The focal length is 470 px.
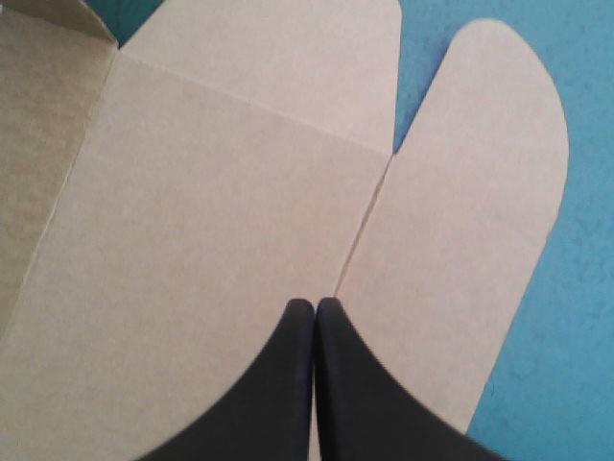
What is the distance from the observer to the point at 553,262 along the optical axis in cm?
28.3

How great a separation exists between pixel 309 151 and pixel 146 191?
10.7cm

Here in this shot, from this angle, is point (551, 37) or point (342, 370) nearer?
point (342, 370)

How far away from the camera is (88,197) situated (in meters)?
0.305

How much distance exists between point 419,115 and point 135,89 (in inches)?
7.13

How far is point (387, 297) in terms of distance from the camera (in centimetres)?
29.0

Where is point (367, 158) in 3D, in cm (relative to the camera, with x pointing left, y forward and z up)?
(-3.8, 29.5, 3.1)

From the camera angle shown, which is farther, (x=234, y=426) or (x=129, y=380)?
(x=129, y=380)

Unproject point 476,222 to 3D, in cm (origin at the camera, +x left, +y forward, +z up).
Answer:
(-10.3, 28.8, -0.9)

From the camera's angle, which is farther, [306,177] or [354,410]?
[306,177]

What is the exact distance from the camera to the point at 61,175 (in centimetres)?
30.7

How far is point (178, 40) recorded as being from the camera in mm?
306

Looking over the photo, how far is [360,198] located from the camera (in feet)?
0.964

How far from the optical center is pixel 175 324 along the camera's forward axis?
0.980 feet

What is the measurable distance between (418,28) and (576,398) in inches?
9.44

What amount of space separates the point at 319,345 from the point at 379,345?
20.5 centimetres

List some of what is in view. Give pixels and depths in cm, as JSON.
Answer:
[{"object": "long rounded strip", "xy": [480, 192], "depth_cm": 28.8}, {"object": "wide panel", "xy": [222, 192], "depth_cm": 30.0}]

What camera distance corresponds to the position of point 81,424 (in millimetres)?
301
